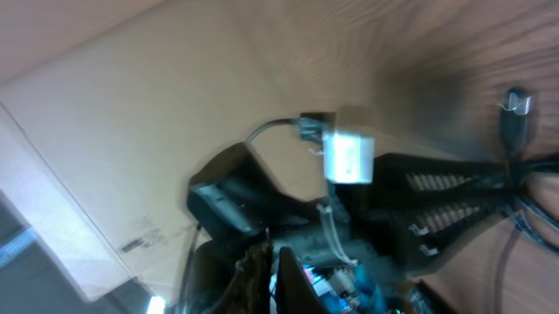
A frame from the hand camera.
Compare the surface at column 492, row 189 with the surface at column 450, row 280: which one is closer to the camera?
surface at column 492, row 189
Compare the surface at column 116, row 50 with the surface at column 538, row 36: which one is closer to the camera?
surface at column 538, row 36
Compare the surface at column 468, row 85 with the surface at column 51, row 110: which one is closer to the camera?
surface at column 468, row 85
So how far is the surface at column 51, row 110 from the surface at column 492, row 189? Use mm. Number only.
736
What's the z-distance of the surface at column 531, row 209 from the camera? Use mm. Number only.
181
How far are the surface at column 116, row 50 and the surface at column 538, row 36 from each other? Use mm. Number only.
635
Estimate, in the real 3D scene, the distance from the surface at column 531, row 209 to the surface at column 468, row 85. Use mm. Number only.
92
